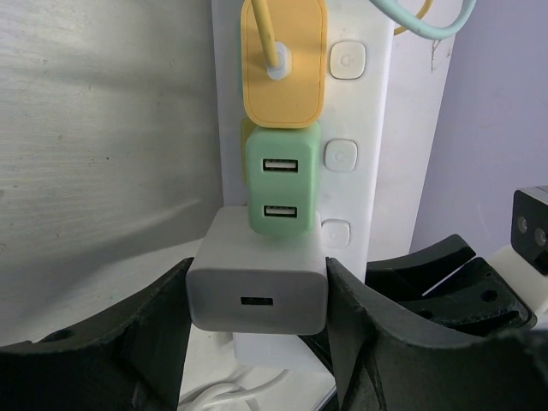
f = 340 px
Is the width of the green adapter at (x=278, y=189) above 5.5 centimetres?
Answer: No.
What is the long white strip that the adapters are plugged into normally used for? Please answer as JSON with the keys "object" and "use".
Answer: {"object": "power strip", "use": "supplying mains electricity to several plugged-in devices at once"}
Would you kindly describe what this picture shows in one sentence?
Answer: A black gripper is holding a white USB charger at a white power strip, next to a green two-port USB adapter and an orange plug with a yellow cable.
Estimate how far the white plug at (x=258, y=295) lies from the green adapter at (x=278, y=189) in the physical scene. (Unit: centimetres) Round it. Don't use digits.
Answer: Four centimetres.
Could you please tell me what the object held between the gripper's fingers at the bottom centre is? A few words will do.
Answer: A white USB charger plug
